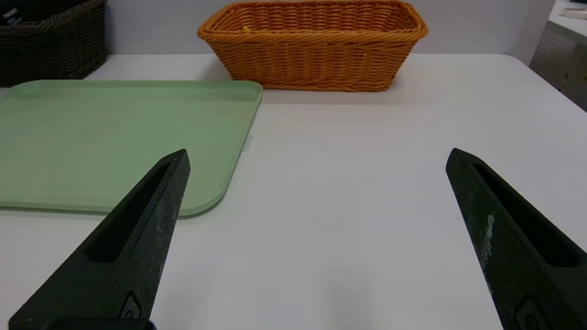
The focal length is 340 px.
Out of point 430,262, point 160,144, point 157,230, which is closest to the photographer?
point 157,230

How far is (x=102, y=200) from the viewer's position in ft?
0.985

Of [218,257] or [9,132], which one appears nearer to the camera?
[218,257]

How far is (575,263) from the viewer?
73 mm

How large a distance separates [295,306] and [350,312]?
0.035 metres

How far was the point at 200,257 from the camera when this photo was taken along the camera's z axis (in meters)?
0.248

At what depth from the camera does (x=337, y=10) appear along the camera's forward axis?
1.806 feet

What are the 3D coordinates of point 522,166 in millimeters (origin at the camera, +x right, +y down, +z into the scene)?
(222, 2, 328)

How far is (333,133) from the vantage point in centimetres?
38.5

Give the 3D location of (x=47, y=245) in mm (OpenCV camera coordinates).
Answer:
(-197, 64, 261)

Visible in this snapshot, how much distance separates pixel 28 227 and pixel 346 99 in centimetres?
37.0

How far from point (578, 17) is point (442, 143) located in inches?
27.37

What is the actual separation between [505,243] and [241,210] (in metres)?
0.227

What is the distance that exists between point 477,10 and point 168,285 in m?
0.604

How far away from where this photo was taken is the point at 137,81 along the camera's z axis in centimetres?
49.9

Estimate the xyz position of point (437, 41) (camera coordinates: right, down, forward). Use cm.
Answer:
(24.7, -21.2, 58.6)

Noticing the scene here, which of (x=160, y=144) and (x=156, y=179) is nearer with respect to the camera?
(x=156, y=179)

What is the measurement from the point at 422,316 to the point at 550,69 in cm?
88.2

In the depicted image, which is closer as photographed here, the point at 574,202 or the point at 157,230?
the point at 157,230

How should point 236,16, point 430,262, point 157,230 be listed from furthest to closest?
1. point 236,16
2. point 430,262
3. point 157,230

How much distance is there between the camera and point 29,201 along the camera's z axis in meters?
0.294

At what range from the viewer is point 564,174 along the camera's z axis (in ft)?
1.037

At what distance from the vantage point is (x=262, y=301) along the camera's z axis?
21.9 centimetres
